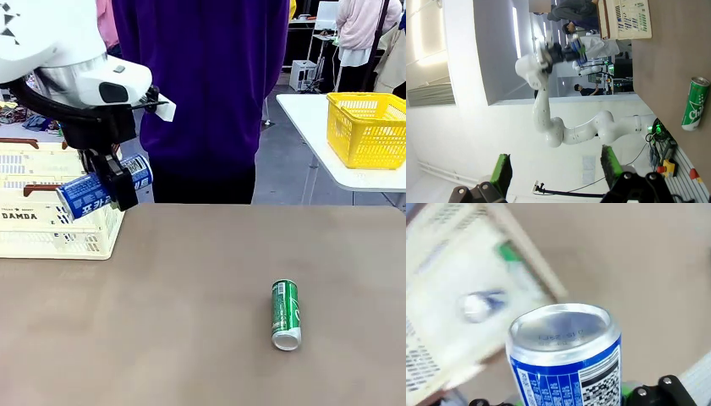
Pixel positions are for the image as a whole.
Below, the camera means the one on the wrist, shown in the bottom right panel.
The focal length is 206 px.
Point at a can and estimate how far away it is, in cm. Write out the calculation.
Location: (483, 304)
Opposite edges: (479, 291), (489, 317)
Apparent span = √((489 - 479)² + (317 - 291)²) = 28 px
True span ≈ 6.3 cm
Distance from the camera = focal length × true span / apparent span = 206 × 6.3 / 28 = 46.4 cm
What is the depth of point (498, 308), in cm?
44.5
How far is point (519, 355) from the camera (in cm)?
8.7
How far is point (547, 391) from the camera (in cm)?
8.6
